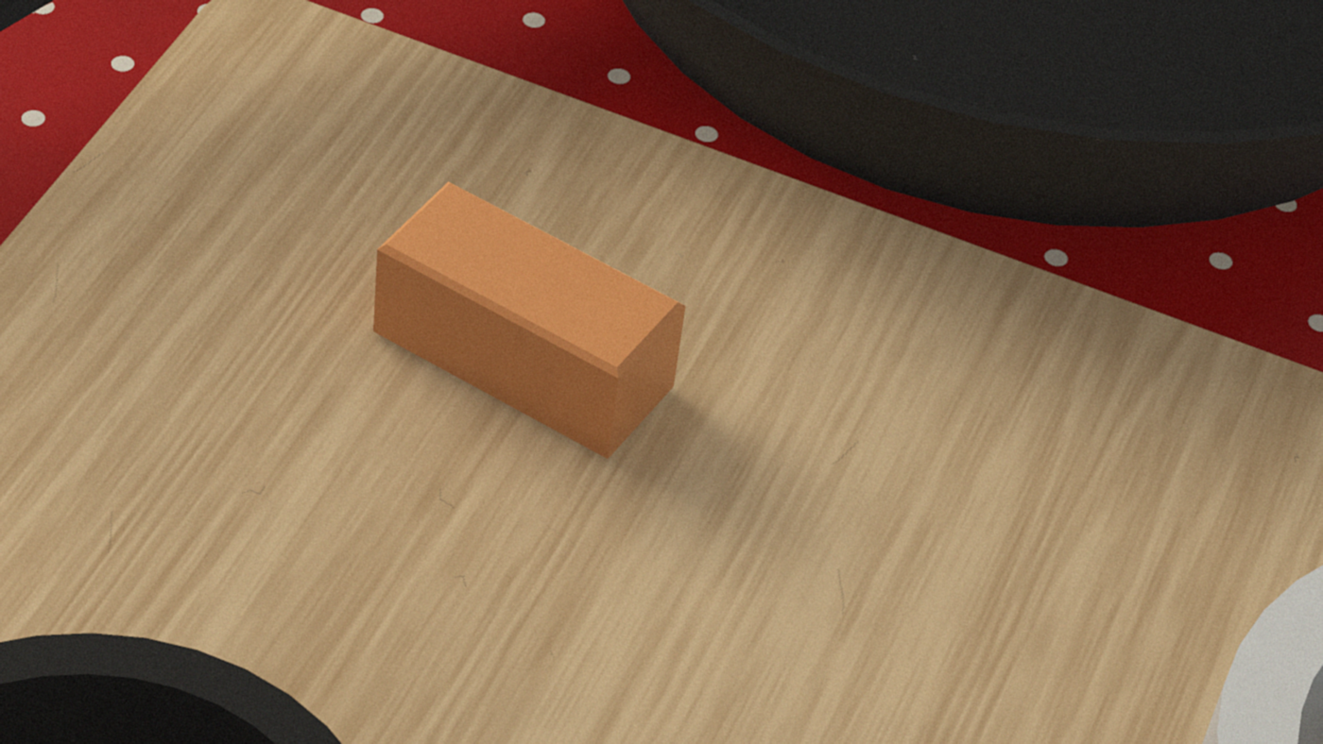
Operator: Of the spot at [1263, 595] and the spot at [821, 29], which lies nearer to the camera?
Robot: spot at [1263, 595]
Operator: Determine the distance from the block at [527, 318] to the spot at [1263, 595]. Give it in centimeters.
Robot: 13.8
Operator: How far does the camera sit from the block at [527, 318]? Give it in centimeters.
Robot: 56.7
Operator: In terms of distance to the camera, which is greater: the spot at [13, 718] or the spot at [57, 304]?
Robot: spot at [57, 304]
Operator: Estimate depth: the spot at [168, 555]. Give it in centimeters.
Robot: 55.3
Operator: Estimate the camera's range to the spot at [729, 684]. Give it in centimeters.
Robot: 54.6
Operator: Give me the range from the camera to the spot at [446, 369]. Give it in centimeters.
Robot: 58.6
